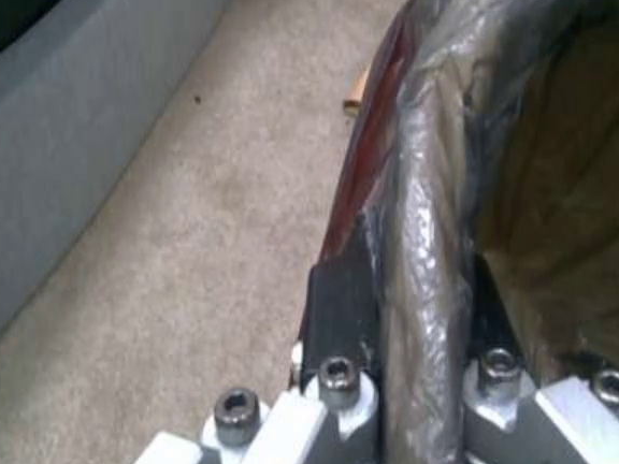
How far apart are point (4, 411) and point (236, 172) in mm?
332

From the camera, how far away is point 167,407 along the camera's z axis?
0.527m

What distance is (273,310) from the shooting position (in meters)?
0.589

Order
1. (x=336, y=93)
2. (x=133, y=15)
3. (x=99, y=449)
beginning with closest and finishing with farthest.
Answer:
(x=99, y=449)
(x=133, y=15)
(x=336, y=93)

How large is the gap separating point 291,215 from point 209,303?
13.8 centimetres

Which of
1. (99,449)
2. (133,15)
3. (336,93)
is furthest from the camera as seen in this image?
(336,93)

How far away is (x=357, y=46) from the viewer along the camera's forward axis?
88.5cm

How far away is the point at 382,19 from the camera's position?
0.938 metres

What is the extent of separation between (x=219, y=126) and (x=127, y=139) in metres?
0.129

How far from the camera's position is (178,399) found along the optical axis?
532mm

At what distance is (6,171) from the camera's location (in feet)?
1.735

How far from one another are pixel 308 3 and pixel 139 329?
0.575 m

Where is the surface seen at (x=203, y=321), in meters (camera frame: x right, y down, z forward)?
(-0.115, 0.074, 0.583)

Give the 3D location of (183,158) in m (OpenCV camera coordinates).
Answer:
(-0.171, -0.075, 0.728)

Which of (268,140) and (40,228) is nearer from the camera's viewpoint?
(40,228)

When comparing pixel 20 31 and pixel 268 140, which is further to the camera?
pixel 268 140

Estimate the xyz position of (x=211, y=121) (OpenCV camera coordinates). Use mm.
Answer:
(-141, -119, 773)

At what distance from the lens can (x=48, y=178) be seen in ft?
1.902

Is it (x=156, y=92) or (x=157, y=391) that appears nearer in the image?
(x=157, y=391)

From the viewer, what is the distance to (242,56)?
2.837ft

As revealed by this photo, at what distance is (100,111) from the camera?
63.8cm

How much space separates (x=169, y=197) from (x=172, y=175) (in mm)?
30

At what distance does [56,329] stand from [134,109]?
0.241m
